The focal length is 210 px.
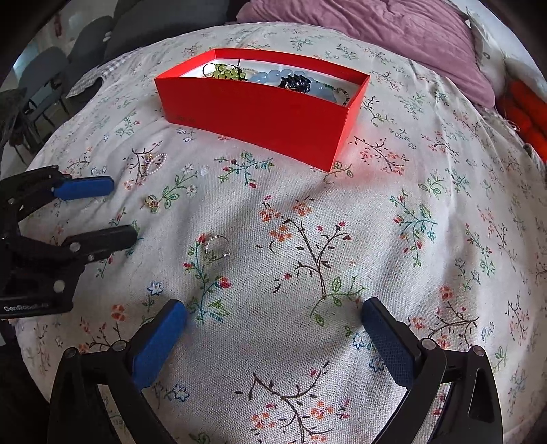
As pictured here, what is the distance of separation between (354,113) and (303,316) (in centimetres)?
14.3

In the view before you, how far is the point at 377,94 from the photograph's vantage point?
200 millimetres

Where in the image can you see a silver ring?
(216,246)

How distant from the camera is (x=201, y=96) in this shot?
0.134 m

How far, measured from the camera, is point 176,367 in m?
0.086

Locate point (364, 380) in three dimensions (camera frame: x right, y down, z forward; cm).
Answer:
(4.6, 7.2, 8.4)

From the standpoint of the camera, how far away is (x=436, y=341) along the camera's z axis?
0.298ft

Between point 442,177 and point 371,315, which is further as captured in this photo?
point 442,177

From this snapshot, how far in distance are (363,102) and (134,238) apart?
0.265 m

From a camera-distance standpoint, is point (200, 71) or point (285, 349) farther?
point (200, 71)

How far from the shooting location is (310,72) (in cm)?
15.1

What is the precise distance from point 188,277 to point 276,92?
0.125 meters

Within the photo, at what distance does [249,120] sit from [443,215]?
0.563 feet

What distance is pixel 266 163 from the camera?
14.6 cm

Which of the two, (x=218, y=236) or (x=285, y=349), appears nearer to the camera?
(x=285, y=349)

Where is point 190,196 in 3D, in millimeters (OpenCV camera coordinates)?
(-58, -30, 135)

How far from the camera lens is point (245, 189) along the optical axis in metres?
0.134

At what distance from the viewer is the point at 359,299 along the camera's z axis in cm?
10.5
